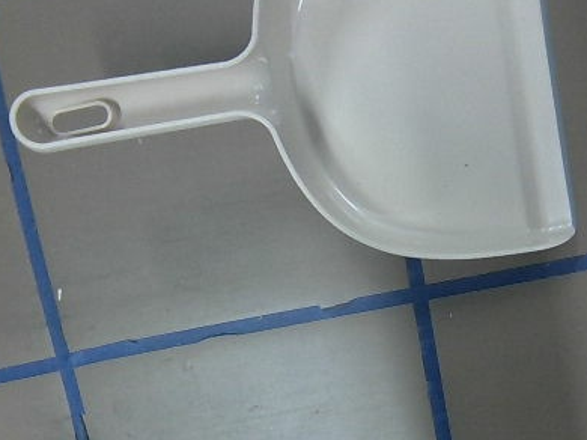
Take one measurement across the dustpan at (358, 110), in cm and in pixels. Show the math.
Physical size ≈ 30.6 cm
Endpoints: (11, 110), (557, 110)
Apparent size = 557 - 11 = 546 px
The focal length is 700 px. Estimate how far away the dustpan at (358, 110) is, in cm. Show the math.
Distance = focal length * physical size / apparent size = 700 * 30.6 / 546 = 39.2 cm
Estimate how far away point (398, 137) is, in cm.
42.0
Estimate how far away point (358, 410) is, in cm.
45.0
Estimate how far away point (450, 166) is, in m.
0.42
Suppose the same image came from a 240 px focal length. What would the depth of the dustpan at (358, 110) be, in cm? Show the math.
Distance = focal length * physical size / apparent size = 240 * 30.6 / 546 = 13.5 cm
